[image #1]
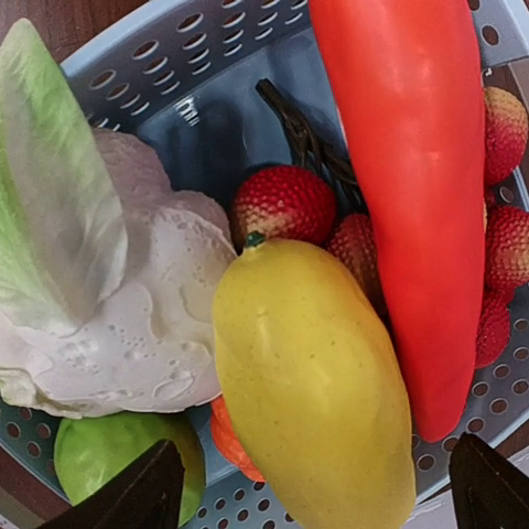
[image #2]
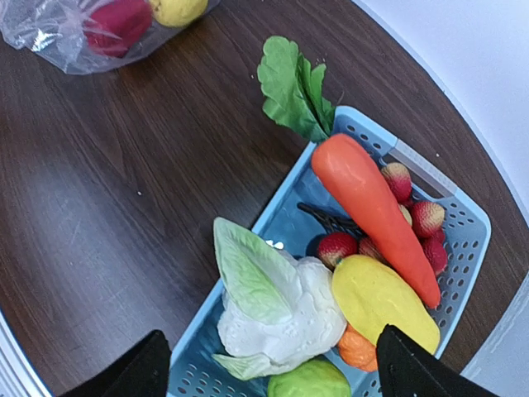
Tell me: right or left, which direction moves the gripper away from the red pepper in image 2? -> Right
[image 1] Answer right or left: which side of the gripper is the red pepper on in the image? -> Right
